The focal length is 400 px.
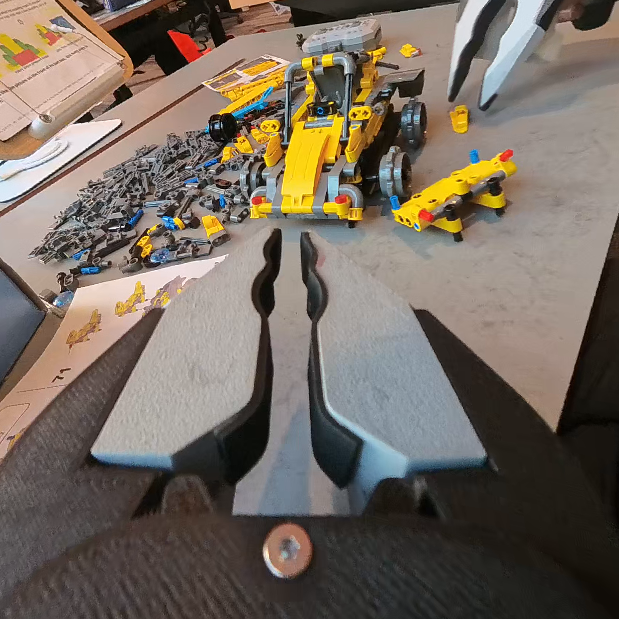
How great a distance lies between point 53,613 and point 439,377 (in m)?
0.067

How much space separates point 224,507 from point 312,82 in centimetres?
30.8

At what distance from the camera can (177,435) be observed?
0.069 metres

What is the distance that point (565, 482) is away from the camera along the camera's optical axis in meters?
0.066

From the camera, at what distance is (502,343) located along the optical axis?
7.75 inches

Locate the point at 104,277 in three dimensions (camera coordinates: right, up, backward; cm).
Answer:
(-16.8, 2.9, -31.9)

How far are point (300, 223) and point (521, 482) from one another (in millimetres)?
256

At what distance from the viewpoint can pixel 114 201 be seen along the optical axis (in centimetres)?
38.8

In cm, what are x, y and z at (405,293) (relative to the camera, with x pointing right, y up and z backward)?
(5.4, 1.2, -23.1)

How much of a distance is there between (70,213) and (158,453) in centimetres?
41.3

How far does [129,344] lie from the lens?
0.278ft

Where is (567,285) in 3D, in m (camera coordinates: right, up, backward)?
(0.130, 0.015, -0.209)

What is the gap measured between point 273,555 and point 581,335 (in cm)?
18.8

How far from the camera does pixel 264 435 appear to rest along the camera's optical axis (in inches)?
3.24

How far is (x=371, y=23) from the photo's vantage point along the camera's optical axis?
50.3 cm

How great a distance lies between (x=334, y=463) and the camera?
79 mm

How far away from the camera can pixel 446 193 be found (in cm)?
24.9
